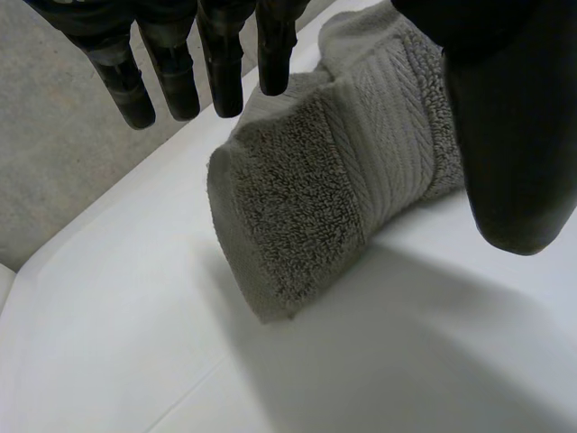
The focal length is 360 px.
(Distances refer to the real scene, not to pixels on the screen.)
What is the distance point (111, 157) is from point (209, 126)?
7.84 inches

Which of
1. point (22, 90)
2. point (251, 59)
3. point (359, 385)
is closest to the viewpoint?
point (359, 385)

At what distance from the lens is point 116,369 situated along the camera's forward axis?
0.246 metres

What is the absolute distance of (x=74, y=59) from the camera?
0.548 meters

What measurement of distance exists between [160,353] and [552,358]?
21.3 cm

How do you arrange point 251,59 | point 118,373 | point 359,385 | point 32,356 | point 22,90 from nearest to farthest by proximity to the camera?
point 359,385 < point 118,373 < point 32,356 < point 22,90 < point 251,59

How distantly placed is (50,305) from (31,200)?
282mm

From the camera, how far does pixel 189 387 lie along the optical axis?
0.201 metres

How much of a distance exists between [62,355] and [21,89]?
443mm

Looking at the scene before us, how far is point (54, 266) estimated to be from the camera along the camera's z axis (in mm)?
449

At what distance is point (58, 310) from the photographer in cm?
36.3

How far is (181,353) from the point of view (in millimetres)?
223

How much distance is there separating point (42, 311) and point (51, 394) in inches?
5.98

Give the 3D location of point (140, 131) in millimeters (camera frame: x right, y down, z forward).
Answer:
(-264, -156, 624)

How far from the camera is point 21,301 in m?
0.453

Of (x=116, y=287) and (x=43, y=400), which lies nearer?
(x=43, y=400)

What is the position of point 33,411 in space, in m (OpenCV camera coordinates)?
(-0.191, 0.144, 0.263)

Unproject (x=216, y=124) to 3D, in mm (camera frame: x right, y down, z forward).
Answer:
(-111, -146, 539)

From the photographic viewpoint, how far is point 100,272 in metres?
0.368

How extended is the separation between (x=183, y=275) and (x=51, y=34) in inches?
19.20

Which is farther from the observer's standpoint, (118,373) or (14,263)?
(14,263)

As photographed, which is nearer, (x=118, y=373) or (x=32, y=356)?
(x=118, y=373)

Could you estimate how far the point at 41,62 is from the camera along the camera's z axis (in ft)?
1.742
